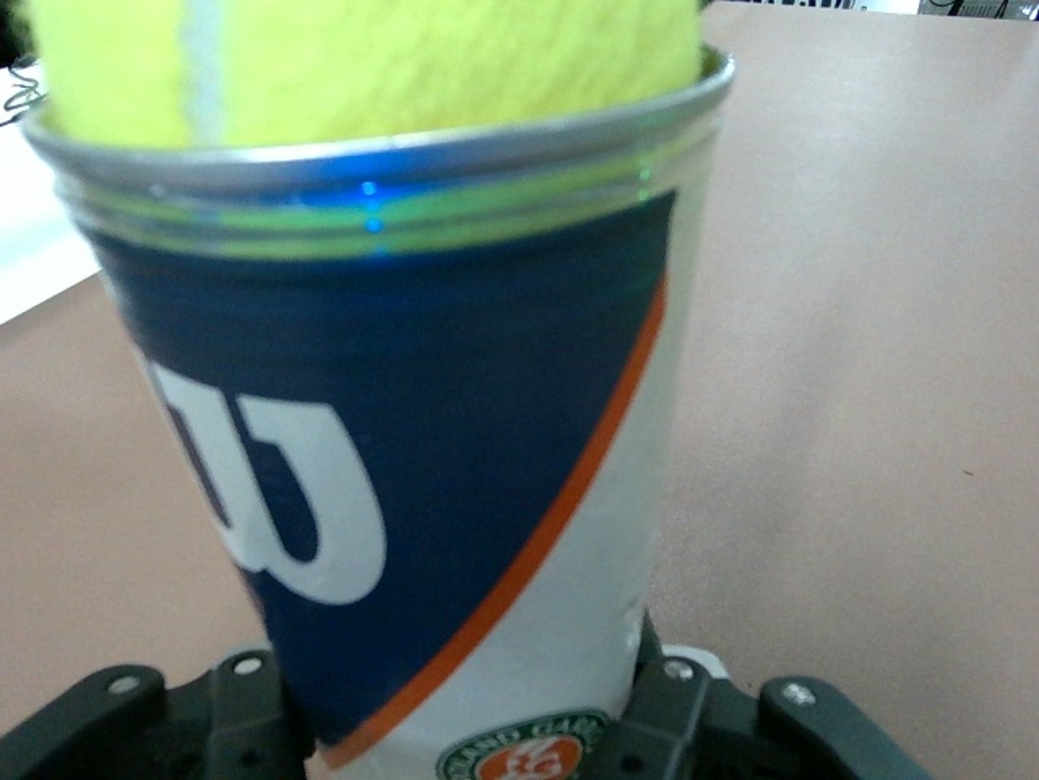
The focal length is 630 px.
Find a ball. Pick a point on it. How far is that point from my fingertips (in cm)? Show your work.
Where the fingertips would meet: at (485, 635), depth ~ 16.4 cm
Ball: at (375, 67), depth ~ 5.7 cm
Ahead = object depth - fingertip depth = 5.7 - 16.4 = -10.7 cm
Right of the fingertips ~ -0.3 cm
Down from the fingertips ~ -9.2 cm
Straight-line distance = sqrt(ahead**2 + right**2 + down**2) = sqrt((-10.7)**2 + (-0.3)**2 + (-9.2)**2) = 14.1 cm
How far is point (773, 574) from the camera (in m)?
0.258
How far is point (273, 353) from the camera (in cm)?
6.3
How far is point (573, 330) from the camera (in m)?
0.070
